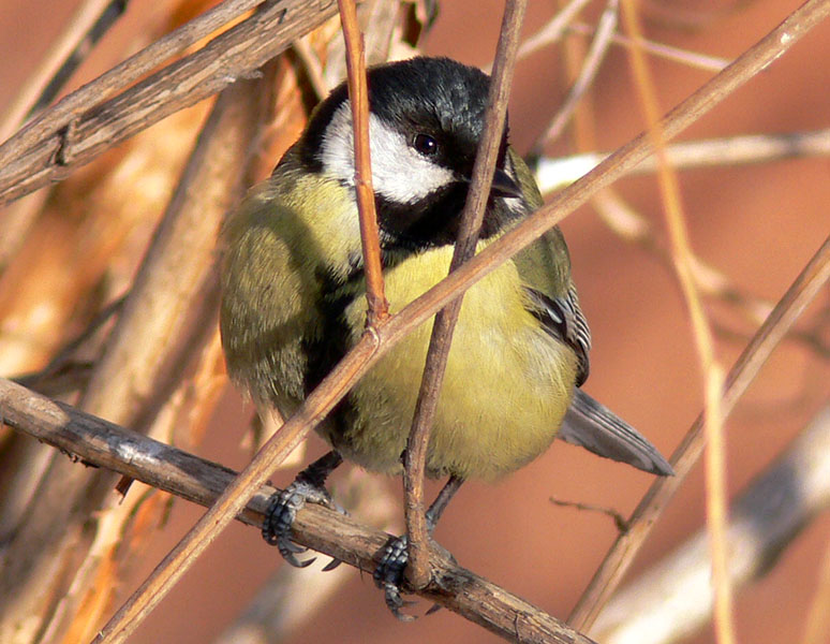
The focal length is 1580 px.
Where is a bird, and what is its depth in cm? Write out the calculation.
Pixel: (417, 246)
Edge pixels: (331, 91), (477, 478)
Span in pixels = sqrt((477 - 331)^2 + (478 - 91)^2) = 414 px
Actual span: about 7.3 cm
Distance = focal length * actual span / span in pixels = 1580 * 7.3 / 414 = 27.9 cm
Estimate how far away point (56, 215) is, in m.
0.33
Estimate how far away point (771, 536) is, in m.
0.31
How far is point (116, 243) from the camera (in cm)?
32.6
